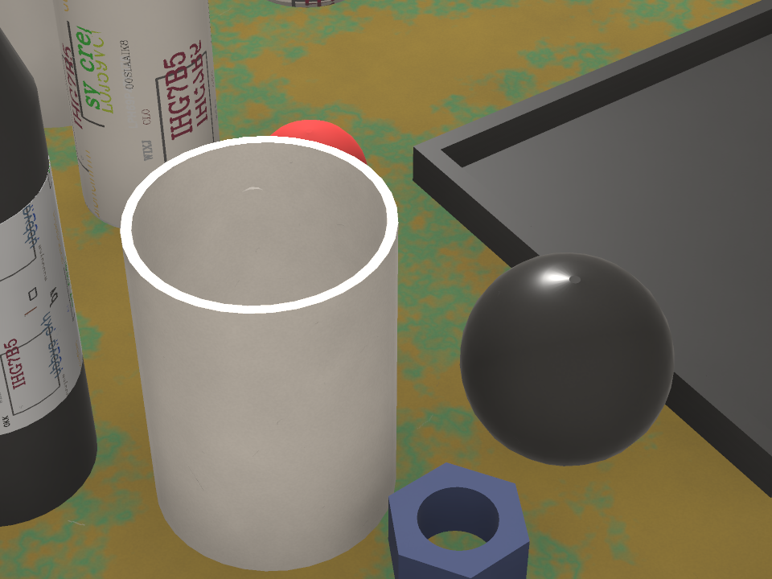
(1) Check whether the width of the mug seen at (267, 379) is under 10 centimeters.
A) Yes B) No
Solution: A) Yes
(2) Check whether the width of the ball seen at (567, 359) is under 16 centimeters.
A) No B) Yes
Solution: B) Yes
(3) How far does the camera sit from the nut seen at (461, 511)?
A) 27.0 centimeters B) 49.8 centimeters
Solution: B) 49.8 centimeters
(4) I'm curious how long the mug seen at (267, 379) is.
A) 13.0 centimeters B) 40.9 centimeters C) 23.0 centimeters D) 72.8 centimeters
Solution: A) 13.0 centimeters
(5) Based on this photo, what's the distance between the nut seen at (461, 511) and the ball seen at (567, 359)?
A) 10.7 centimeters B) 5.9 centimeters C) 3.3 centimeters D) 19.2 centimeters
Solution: B) 5.9 centimeters
